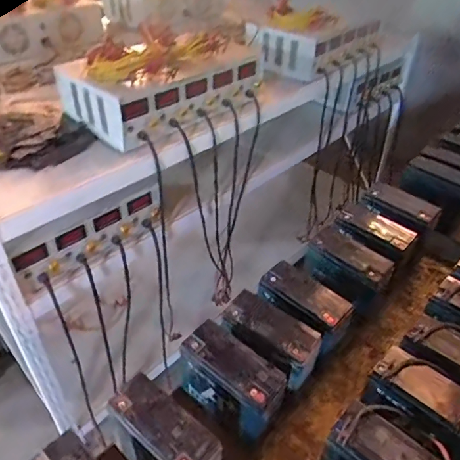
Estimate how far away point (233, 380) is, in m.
0.714
